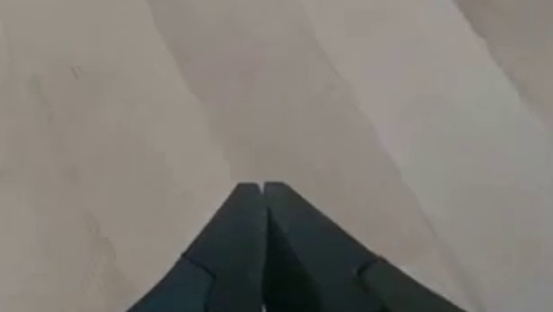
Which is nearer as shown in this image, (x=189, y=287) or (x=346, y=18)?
(x=189, y=287)

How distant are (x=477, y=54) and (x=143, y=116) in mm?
112

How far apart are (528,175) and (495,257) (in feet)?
0.09

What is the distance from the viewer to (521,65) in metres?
0.20

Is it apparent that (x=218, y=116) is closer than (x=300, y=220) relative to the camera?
No

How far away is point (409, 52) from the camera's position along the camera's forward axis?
0.651ft

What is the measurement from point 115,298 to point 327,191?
7.5 cm

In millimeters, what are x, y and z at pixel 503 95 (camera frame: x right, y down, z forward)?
(72, -20, 195)

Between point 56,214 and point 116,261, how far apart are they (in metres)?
0.03

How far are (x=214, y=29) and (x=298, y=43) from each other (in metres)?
0.03

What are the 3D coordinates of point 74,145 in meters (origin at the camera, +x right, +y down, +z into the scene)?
(-0.070, -0.004, 0.192)

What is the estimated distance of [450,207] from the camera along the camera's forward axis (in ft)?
0.61

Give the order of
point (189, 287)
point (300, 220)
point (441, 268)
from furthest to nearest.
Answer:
point (441, 268), point (300, 220), point (189, 287)

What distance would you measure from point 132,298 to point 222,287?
12.3 centimetres

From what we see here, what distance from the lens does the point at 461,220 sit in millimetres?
186

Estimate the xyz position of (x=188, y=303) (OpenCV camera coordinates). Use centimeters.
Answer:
(-1.0, 1.6, 6.4)

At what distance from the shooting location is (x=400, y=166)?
7.47 inches

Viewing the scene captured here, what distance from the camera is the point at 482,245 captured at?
0.605 ft

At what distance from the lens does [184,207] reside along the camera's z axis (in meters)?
0.19

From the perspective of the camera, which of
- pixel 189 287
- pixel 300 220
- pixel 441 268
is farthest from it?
pixel 441 268

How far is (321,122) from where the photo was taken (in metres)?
0.19

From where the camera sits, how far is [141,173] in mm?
190

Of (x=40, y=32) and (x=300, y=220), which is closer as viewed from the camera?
(x=300, y=220)
